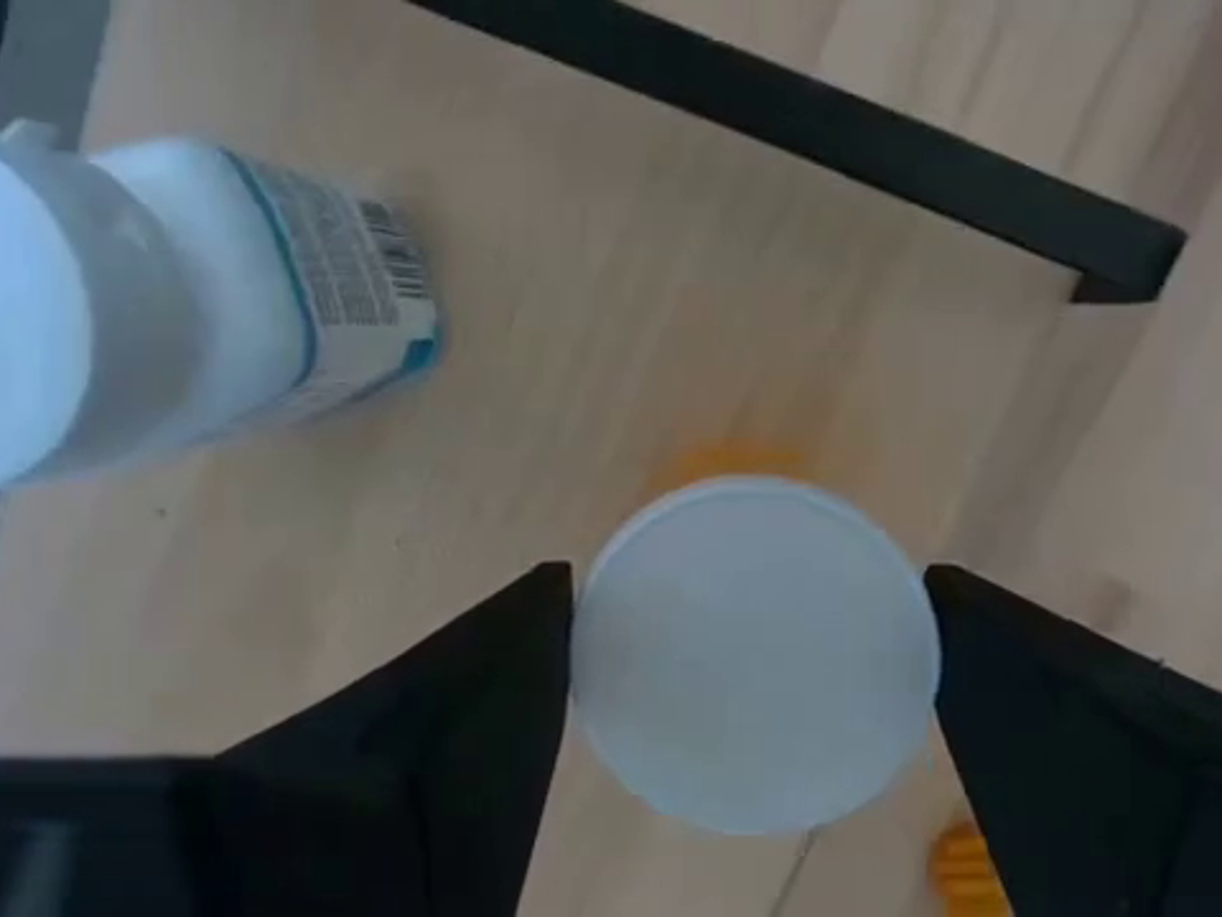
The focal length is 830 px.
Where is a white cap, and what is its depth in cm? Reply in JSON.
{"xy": [759, 653], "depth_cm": 9.7}
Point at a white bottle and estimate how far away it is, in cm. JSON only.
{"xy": [148, 296], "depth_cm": 9.2}
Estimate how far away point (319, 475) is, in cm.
17.2
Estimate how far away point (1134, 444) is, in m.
0.297
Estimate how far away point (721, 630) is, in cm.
9.7
